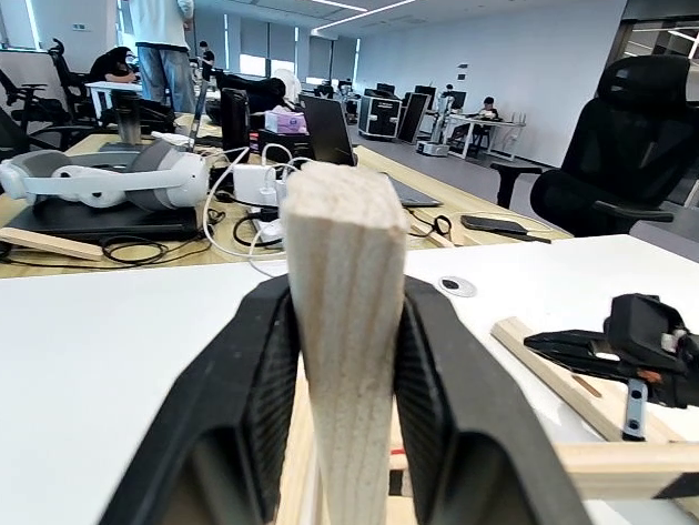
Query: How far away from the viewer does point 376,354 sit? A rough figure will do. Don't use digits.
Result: Eight centimetres
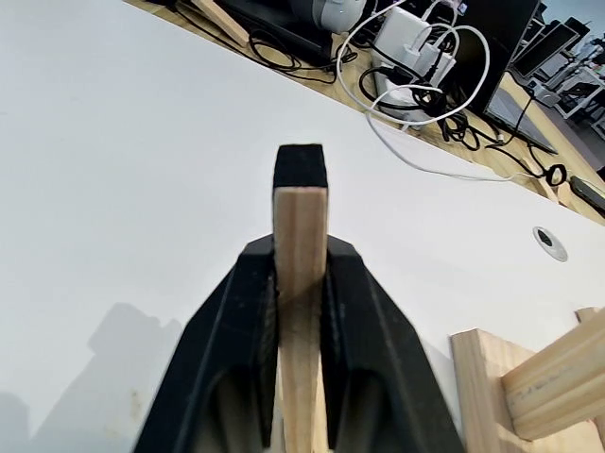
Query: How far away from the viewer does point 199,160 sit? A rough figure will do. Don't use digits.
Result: Twenty-six centimetres
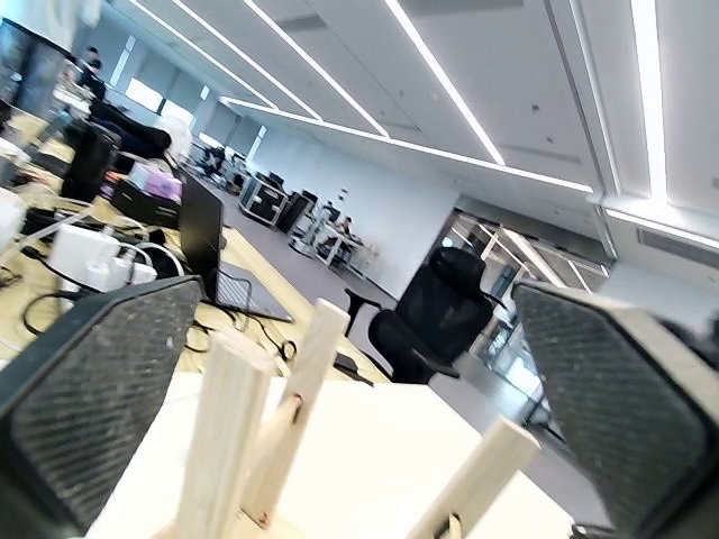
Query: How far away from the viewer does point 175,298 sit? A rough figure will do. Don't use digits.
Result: Eight centimetres
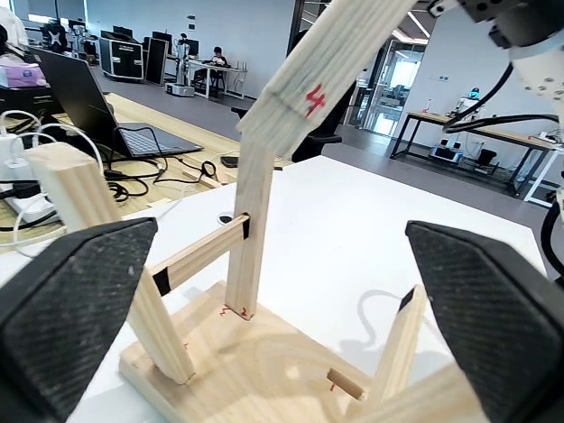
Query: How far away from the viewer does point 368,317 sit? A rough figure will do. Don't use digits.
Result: Thirty-eight centimetres
